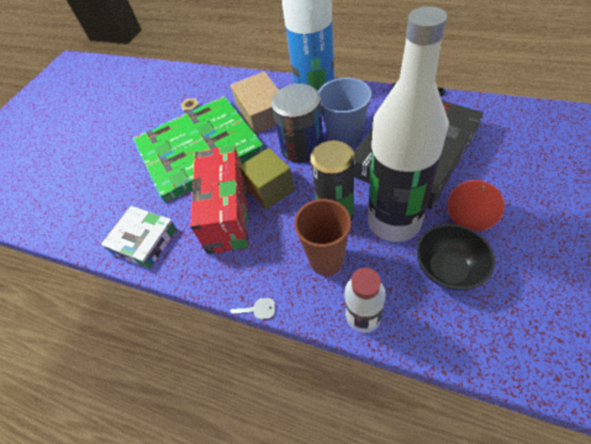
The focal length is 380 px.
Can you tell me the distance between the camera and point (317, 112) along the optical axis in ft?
1.86

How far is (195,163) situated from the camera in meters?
0.56

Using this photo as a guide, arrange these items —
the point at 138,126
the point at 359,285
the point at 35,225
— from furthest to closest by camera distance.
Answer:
the point at 138,126 → the point at 35,225 → the point at 359,285

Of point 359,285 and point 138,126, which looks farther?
point 138,126

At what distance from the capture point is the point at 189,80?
0.81 meters

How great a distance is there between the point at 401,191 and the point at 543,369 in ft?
0.80

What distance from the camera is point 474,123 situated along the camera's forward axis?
587 mm

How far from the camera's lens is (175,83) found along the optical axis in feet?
2.65

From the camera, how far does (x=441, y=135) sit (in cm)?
38.4

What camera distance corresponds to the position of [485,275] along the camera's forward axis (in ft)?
1.54

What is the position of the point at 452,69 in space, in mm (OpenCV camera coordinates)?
(888, -866, 2159)

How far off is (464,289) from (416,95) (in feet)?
0.77

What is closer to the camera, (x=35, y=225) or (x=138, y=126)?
(x=35, y=225)

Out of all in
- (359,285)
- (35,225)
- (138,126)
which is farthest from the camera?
(138,126)

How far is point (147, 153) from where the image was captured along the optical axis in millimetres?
665

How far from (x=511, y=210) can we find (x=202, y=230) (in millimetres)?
428

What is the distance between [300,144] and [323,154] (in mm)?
142

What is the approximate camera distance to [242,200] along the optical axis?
1.849 feet

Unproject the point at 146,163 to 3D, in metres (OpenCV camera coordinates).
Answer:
(-0.258, -0.101, 0.652)

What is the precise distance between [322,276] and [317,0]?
402 mm

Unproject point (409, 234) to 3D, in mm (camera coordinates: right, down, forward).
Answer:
(154, 17, 527)

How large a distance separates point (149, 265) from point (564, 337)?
531mm
